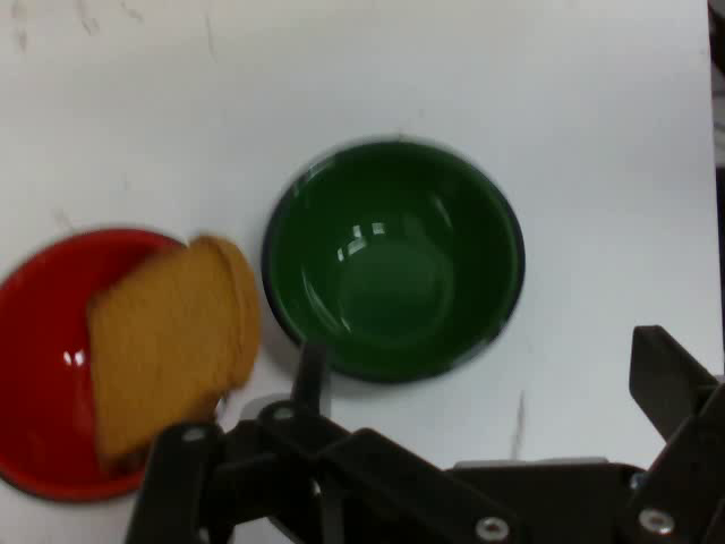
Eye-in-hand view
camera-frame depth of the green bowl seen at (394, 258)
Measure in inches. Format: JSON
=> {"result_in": 17.3}
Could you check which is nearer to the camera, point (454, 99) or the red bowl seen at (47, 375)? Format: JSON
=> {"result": "red bowl seen at (47, 375)"}
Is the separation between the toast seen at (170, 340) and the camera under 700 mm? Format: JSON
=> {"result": true}
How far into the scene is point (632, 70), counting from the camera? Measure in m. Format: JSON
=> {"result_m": 0.516}
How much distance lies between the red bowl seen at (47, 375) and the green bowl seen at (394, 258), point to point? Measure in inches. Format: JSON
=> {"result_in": 8.6}
